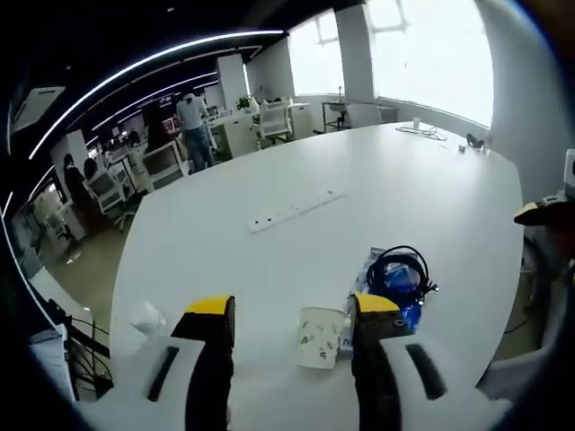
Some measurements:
range to point (354, 162) (inches) = 28
range to point (343, 277) (inches) = 13
range to point (180, 226) (inches) = 20
range to point (300, 145) (inches) = 37
